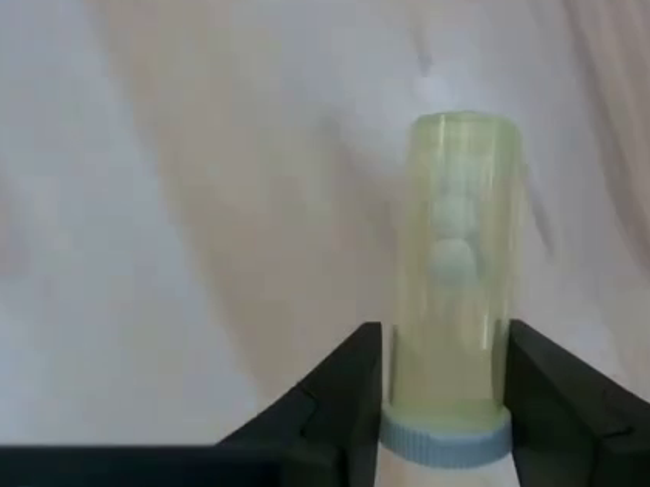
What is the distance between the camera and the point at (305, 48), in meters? 0.146 meters
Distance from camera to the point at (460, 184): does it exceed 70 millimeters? yes
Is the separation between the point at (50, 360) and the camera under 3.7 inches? no
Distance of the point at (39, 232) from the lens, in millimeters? 160 millimeters
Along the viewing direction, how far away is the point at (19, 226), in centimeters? 16.1 centimeters
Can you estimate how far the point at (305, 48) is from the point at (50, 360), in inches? 4.8 inches
